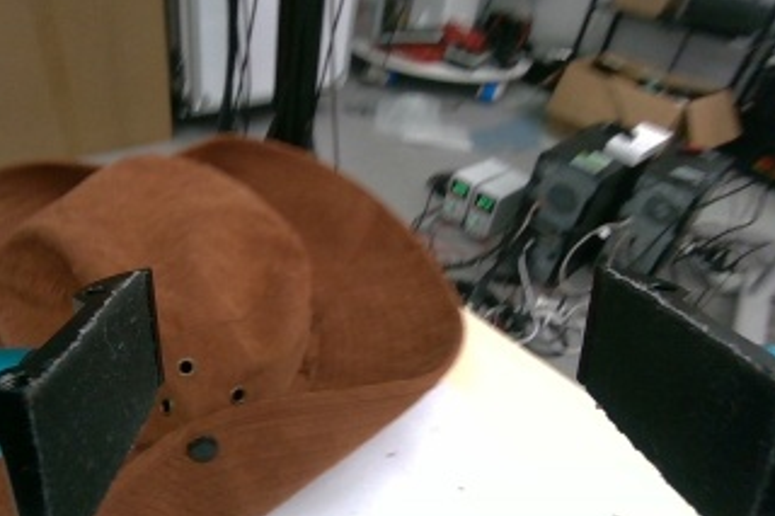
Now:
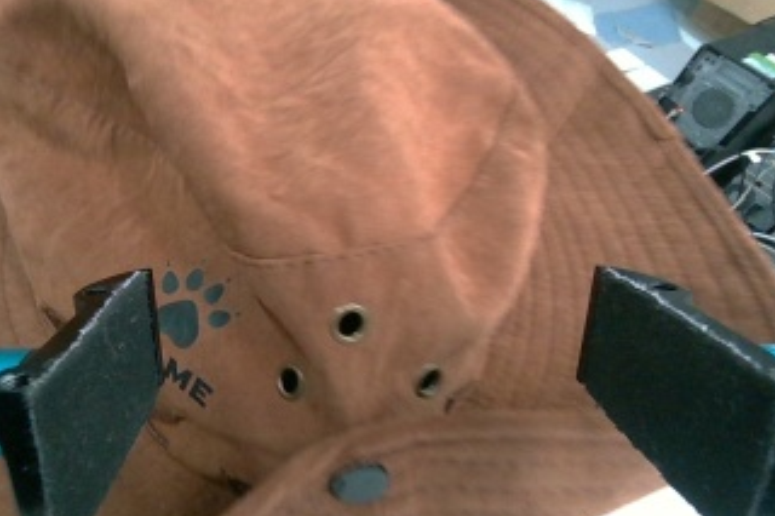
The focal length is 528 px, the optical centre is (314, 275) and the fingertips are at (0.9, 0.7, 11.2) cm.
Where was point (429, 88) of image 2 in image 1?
[239, 246]
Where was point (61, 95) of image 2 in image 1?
[36, 279]
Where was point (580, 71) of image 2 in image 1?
[365, 213]
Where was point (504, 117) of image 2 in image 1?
[285, 255]
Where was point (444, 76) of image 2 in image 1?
[247, 239]
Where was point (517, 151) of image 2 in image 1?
[290, 273]
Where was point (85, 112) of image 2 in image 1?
[49, 285]
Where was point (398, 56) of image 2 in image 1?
[215, 235]
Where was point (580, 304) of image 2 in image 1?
[370, 356]
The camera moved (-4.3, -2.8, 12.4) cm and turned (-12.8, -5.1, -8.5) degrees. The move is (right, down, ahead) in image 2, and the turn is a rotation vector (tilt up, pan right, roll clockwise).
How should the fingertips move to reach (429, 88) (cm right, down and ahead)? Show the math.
In image 1: (239, 246)
Lens distortion: small
Without the rotation = (239, 246) rotated by (12.8, 5.1, 8.5) degrees = (299, 117)
Disparity in x = 299 - 429 = -130 px
Pixels from centre = 299 - 314 = -15 px
Depth = (focal length × move right - pixels from centre × move ahead) / disparity = (528 × (-4.3) - (-15) × 12.4) / (-130) = (-2270.4 - (-186)) / (-130) = -2084.4 / (-130) = 16.0 cm
Right of the camera = (x - centre x) × depth / focal length = (429 - 314) × 16.0 / 528 = 3.5 cm
Down from the camera = (y - centre y) × depth / focal length = (88 - 275) × 16.0 / 528 = -5.7 cm
Offset = (right, down, depth) - fingertips = (3.5, -5.7, 16.0) - (0.9, 0.7, 11.2) = (2.6, -6.4, 4.8) cm
Between the fingers? no
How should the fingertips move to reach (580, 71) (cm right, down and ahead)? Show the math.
In image 1: (365, 213)
Lens distortion: small
Without the rotation = (365, 213) rotated by (12.8, 5.1, 8.5) degrees = (435, 99)
Disparity in x = 435 - 580 = -145 px
Pixels from centre = 435 - 314 = 121 px
Depth = (focal length × move right - pixels from centre × move ahead) / disparity = (528 × (-4.3) - 121 × 12.4) / (-145) = (-2270.4 - 1500.4) / (-145) = -3770.8 / (-145) = 26.0 cm
Right of the camera = (x - centre x) × depth / focal length = (580 - 314) × 26.0 / 528 = 13.1 cm
Down from the camera = (y - centre y) × depth / focal length = (71 - 275) × 26.0 / 528 = -10.0 cm
Offset = (right, down, depth) - fingertips = (13.1, -10.0, 26.0) - (0.9, 0.7, 11.2) = (12.2, -10.7, 14.8) cm
Between the fingers? no
